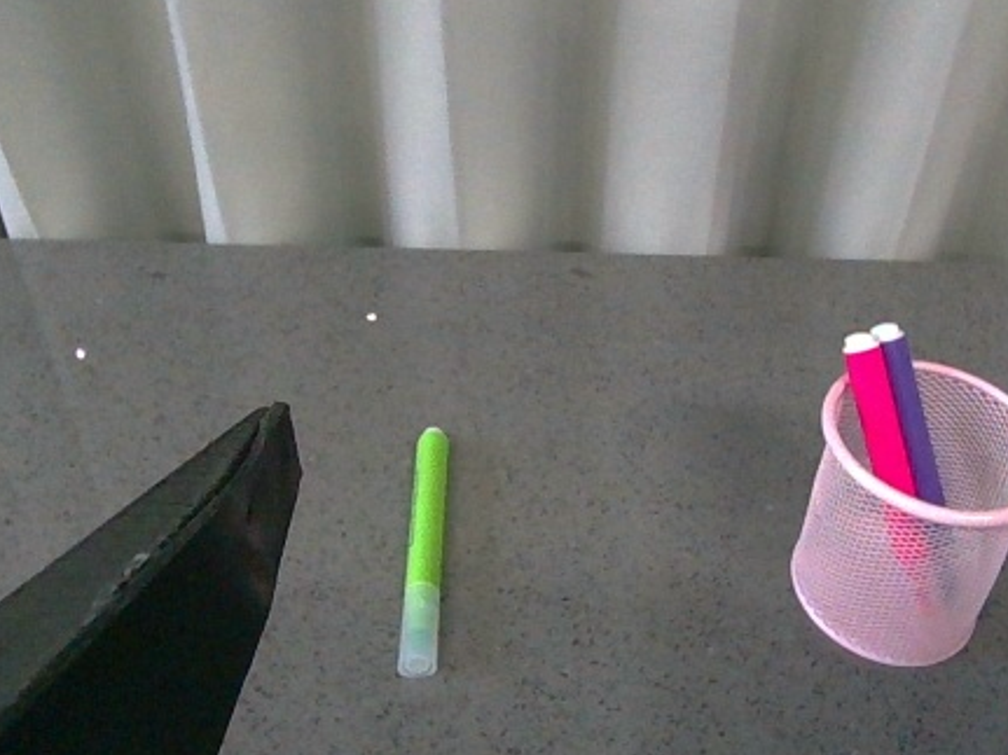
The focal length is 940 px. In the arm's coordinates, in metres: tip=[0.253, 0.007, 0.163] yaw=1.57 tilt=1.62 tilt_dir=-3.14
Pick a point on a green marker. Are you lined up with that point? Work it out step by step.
Green marker: at (431, 456)
Where the gripper would land, going straight down: below the image
Gap right in the image ≈ -0.077 m
Gap up in the image ≈ 0.288 m
Image right, in the arm's axes = (cos(yaw), sin(yaw)) = (cos(1.57), sin(1.57)) = (0.001, 1.000)
Image up, in the arm's axes = (-sin(yaw), cos(yaw)) = (-1.000, 0.001)
Move = gap right × image right + gap up × image up = -0.077 × (0.001, 1.000) + 0.288 × (-1.000, 0.001) = (-0.288, -0.077) m
Goal = tip + move = (0.253, 0.007) + (-0.288, -0.077) = (-0.035, -0.070) m
Distance to move = √((-0.288)² + (-0.077)²) = 0.298 m
Lined up (within 0.02 m)? 0.298 ≥ 0.02, so no
